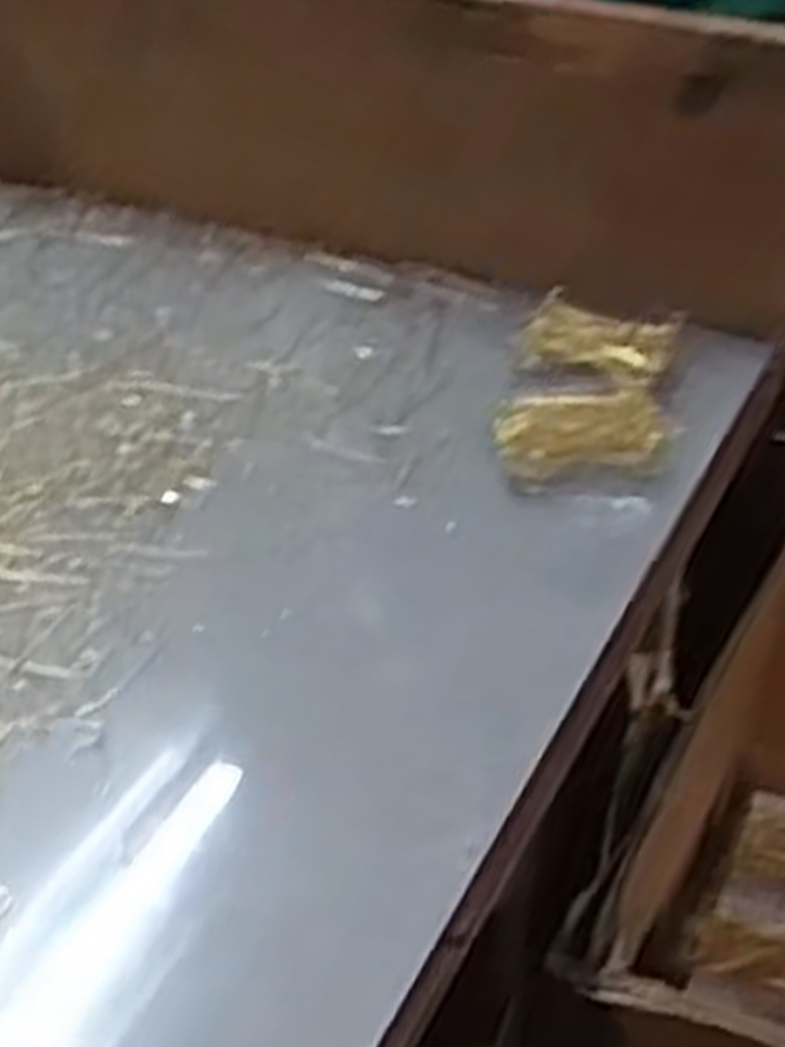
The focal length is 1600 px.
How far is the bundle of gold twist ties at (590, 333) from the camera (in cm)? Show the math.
Endpoints: (524, 326), (672, 359)
Physical span: about 7.3 cm
Span in the image = sqrt((672 - 524)^2 + (359 - 326)^2) = 152 px
Depth = focal length * physical span / span in the image = 1600 * 7.3 / 152 = 76.8 cm
